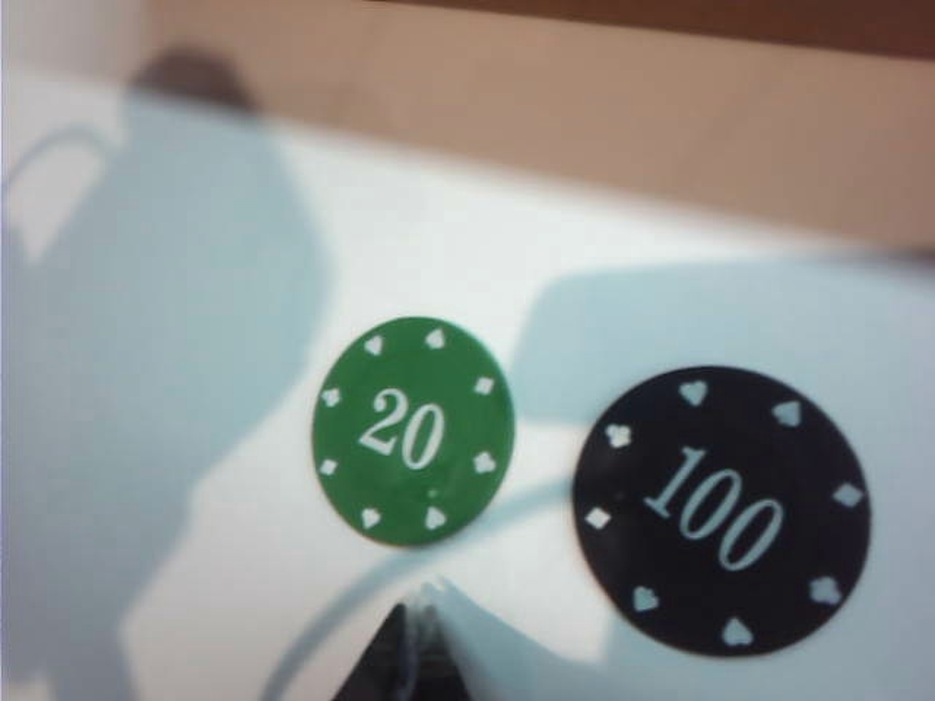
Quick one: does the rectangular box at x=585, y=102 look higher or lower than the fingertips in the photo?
In the photo, the rectangular box at x=585, y=102 appears higher than the fingertips.
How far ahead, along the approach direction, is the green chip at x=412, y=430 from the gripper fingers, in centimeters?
Estimated 2.7 cm.
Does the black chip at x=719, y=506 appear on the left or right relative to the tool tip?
Right, as far as I can tell.
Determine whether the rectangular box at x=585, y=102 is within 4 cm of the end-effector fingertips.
no
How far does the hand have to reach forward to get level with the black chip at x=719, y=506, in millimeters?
I'd say 5 mm.
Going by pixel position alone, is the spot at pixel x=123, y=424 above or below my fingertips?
In the photo, the spot at pixel x=123, y=424 is above the fingertips.
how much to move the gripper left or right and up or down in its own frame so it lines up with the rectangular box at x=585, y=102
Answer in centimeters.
You'd move 2.6 cm to the right and 5.9 cm up.
